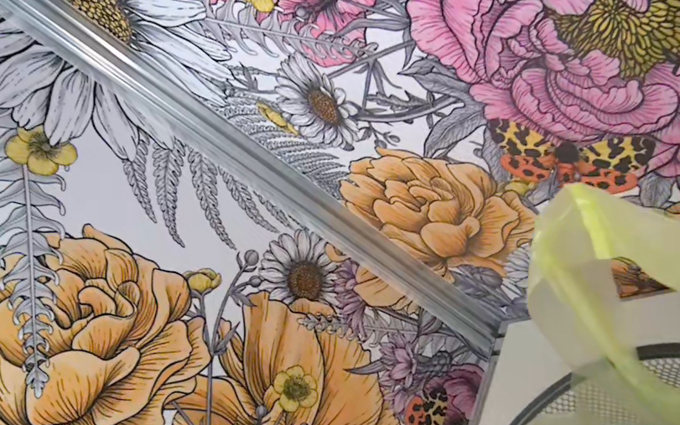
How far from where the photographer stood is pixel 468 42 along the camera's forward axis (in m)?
0.50

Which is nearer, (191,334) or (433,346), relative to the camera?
(191,334)

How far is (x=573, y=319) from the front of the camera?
0.898 feet

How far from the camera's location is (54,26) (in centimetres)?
70.0

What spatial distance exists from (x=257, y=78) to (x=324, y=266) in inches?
10.25

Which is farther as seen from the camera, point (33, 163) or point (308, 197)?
point (308, 197)

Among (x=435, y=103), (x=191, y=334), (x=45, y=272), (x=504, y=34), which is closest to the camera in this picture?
(x=504, y=34)

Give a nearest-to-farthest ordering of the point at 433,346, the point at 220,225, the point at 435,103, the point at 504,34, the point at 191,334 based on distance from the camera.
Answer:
1. the point at 504,34
2. the point at 435,103
3. the point at 191,334
4. the point at 220,225
5. the point at 433,346

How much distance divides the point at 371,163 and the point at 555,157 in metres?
0.23

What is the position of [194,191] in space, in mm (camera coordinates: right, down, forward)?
(-185, -21, 748)

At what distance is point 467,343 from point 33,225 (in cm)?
61.1

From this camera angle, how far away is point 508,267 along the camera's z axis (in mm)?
748

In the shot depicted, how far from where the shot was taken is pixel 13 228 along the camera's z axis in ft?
2.13

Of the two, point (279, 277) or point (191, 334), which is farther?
point (279, 277)

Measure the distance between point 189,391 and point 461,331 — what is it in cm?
41.8

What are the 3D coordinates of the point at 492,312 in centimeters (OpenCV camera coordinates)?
(24.1, 14.9, 85.7)

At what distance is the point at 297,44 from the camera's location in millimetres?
596

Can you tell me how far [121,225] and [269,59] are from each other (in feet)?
0.85

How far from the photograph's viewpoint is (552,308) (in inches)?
10.82

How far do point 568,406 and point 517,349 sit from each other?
51.8 cm

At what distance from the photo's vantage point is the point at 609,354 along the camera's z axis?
0.27 metres

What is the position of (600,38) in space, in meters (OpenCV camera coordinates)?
(0.205, -0.125, 0.439)

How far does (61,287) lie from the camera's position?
25.71 inches
